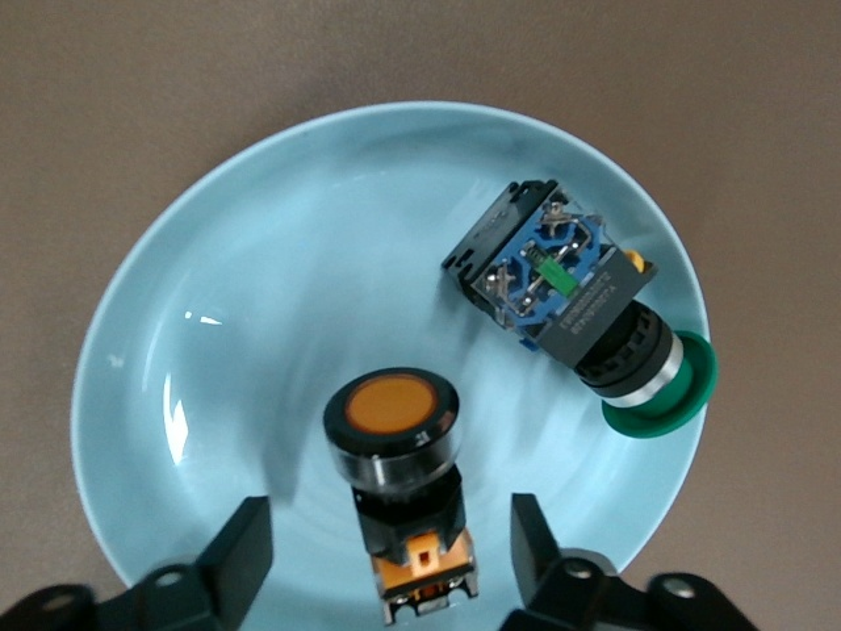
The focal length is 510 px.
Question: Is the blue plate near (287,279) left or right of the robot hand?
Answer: left

